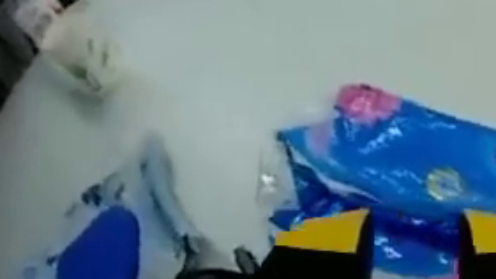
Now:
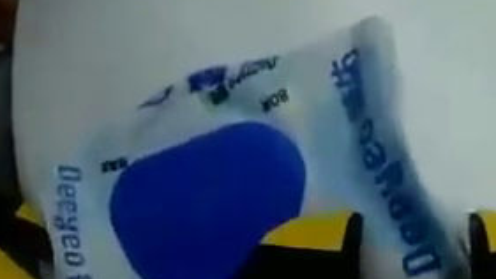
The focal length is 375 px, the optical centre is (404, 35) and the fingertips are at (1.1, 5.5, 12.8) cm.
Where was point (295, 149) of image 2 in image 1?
[131, 214]
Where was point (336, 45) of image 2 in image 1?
[139, 154]
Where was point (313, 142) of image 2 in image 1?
[138, 208]
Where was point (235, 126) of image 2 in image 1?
[105, 212]
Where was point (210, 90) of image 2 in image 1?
[92, 199]
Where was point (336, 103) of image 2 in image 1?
[144, 185]
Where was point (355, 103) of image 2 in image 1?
[149, 183]
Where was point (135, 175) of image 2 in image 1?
[66, 258]
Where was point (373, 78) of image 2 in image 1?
[152, 168]
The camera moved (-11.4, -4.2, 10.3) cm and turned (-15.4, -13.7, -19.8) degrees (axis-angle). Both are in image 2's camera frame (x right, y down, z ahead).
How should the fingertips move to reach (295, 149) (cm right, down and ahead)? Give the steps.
Same point in image 1: (131, 214)
Lens distortion: too large to triangulate
Depth ~ 13.9 cm
Right of the camera ~ -4.3 cm
Down from the camera ~ 4.5 cm
From the fingertips = (right, down, depth) - fingertips = (-4.3, 4.5, 13.9) - (1.1, 5.5, 12.8) = (-5.4, -1.0, 1.1) cm
Would the fingertips close on that exact spot? no
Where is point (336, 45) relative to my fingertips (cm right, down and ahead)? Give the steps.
Same point in image 1: (139, 154)
Lens distortion: too large to triangulate
Depth ~ 16.0 cm
Right of the camera = (x - centre x) * depth / focal length = (336 - 404) * 16.0 / 375 = -2.9 cm
Down from the camera = (y - centre y) * depth / focal length = (45 - 35) * 16.0 / 375 = 0.4 cm
From the fingertips = (right, down, depth) - fingertips = (-2.9, 0.4, 16.0) - (1.1, 5.5, 12.8) = (-4.0, -5.1, 3.2) cm
Would the fingertips close on that exact spot? no
